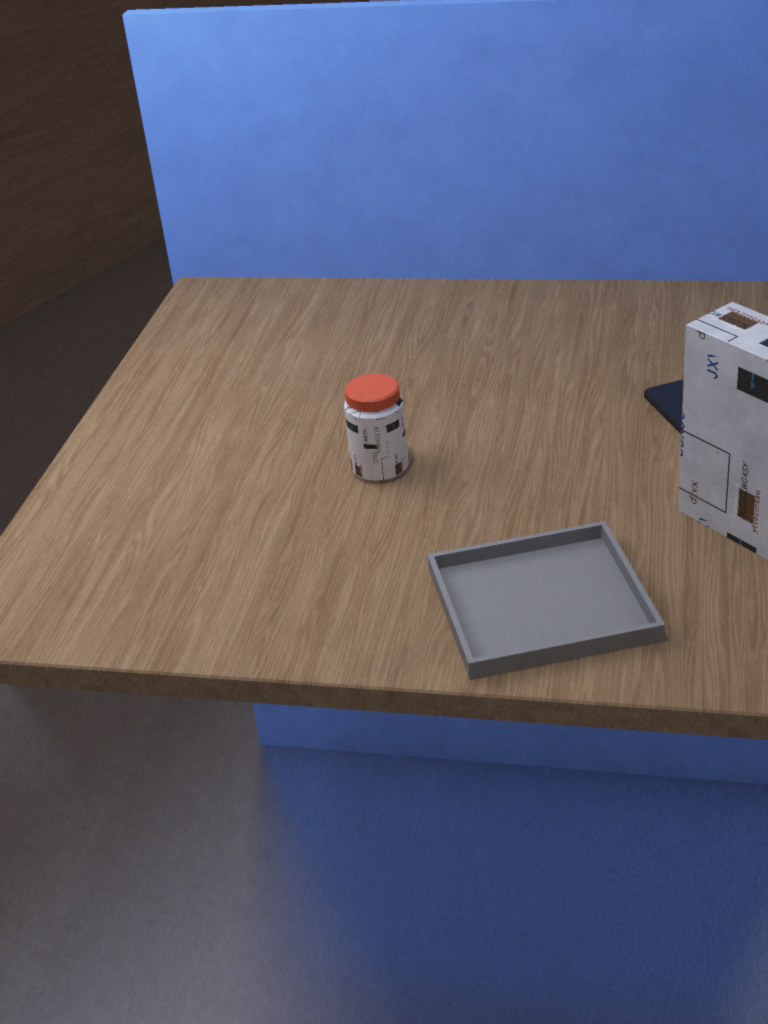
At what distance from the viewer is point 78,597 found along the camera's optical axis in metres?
1.353

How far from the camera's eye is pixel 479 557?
52.67 inches

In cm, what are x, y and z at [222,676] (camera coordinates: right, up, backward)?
(-14.3, -14.6, -124.1)

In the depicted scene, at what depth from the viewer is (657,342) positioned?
1664 mm

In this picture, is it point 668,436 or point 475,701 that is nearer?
point 475,701

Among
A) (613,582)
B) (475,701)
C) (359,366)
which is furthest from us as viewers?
(359,366)

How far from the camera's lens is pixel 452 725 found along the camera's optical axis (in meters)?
2.330

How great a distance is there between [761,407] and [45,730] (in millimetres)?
1671

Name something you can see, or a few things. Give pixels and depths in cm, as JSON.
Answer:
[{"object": "jar", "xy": [376, 427], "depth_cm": 142.6}]

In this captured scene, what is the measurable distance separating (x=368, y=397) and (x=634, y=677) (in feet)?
1.345

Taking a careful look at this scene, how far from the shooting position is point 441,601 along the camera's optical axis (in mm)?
1293

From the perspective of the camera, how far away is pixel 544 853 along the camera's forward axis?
7.194 ft

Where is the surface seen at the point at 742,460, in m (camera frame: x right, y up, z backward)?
(0.328, 0.047, -1.279)

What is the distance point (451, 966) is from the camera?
2.036 metres

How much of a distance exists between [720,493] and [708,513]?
3.3 centimetres

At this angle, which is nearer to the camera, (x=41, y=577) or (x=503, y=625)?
(x=503, y=625)

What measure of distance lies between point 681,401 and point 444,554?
376 mm

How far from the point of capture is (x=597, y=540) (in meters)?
1.351
